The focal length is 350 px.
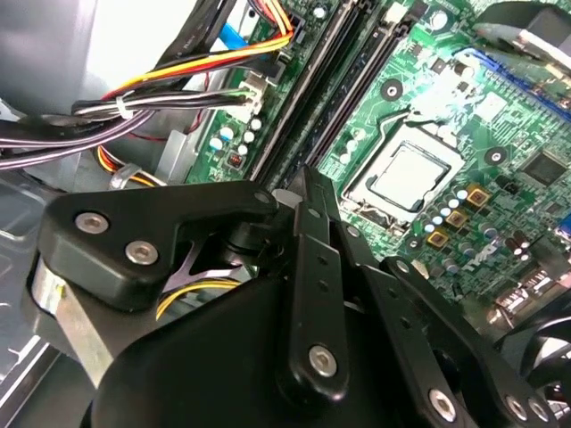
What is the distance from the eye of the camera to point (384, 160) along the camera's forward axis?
0.209 metres

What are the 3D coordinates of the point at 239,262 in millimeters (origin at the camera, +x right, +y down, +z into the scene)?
(-14, 17, 114)

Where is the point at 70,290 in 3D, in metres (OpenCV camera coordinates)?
(-0.043, 0.016, 0.071)

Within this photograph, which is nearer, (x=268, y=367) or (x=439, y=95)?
(x=268, y=367)

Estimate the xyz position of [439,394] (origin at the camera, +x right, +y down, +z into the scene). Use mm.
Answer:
(30, 36, 68)

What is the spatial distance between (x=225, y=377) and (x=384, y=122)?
0.173 m

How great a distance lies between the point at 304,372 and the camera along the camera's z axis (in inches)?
2.38

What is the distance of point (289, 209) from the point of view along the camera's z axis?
13.2 cm

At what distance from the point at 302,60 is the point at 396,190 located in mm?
95

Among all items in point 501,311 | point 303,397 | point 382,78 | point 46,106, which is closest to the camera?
point 303,397

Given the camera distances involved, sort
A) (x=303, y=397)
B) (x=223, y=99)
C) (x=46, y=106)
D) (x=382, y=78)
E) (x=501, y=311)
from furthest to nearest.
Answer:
(x=501, y=311) > (x=46, y=106) > (x=382, y=78) > (x=223, y=99) > (x=303, y=397)

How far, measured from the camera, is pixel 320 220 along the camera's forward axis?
122mm

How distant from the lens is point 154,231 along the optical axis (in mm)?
81

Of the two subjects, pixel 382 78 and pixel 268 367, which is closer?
pixel 268 367

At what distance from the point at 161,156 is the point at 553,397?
0.881 feet

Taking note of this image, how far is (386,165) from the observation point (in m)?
0.210

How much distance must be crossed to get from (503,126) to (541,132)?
0.071 feet

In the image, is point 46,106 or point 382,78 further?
point 46,106

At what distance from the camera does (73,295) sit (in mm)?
71

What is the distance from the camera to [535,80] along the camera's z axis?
15.0 cm

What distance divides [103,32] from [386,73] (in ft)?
0.547

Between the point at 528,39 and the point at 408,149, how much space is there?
0.298 feet

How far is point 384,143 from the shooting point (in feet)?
0.674
